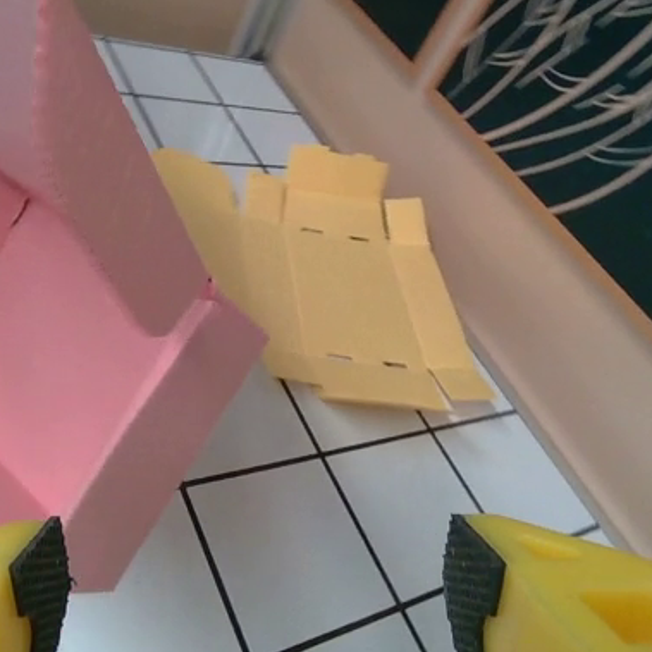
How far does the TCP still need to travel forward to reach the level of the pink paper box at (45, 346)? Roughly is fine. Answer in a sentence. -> The pink paper box at (45, 346) lies ahead of the gripper tips, along the gripper axis, by 6 in.
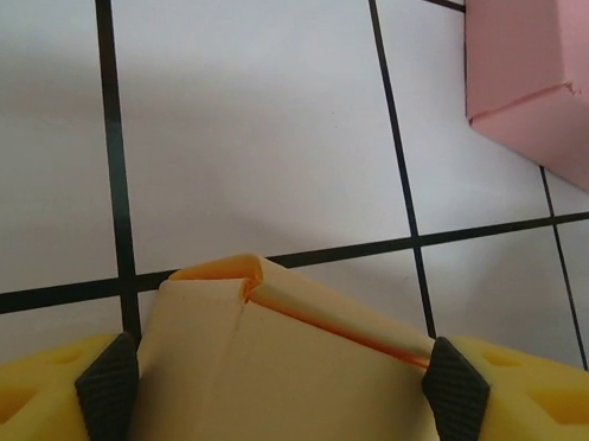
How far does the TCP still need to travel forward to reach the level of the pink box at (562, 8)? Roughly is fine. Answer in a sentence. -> The pink box at (562, 8) lies ahead of the gripper tips, along the gripper axis, by 5 in.
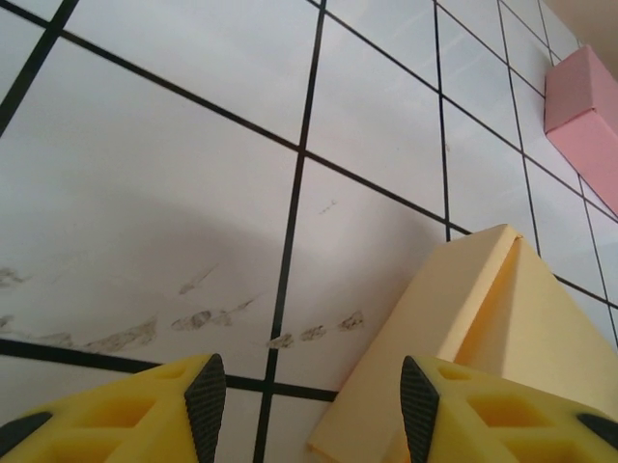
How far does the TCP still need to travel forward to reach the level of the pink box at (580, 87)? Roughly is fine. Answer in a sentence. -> The pink box at (580, 87) lies ahead of the gripper tips, along the gripper axis, by 12 in.
